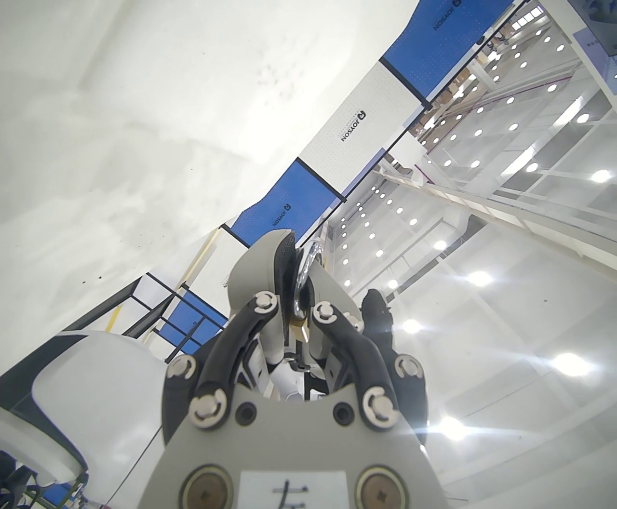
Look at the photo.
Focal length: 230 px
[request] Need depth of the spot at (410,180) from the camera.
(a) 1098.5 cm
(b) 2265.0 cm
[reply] (a) 1098.5 cm
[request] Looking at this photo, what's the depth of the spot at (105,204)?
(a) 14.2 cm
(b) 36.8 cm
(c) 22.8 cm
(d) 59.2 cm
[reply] (a) 14.2 cm
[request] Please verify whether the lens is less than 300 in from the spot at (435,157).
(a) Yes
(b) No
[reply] (b) No
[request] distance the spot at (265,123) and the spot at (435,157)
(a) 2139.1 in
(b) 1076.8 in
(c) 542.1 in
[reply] (c) 542.1 in
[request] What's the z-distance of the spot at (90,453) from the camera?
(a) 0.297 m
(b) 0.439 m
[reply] (a) 0.297 m
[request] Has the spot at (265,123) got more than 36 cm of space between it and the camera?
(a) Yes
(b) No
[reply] (b) No
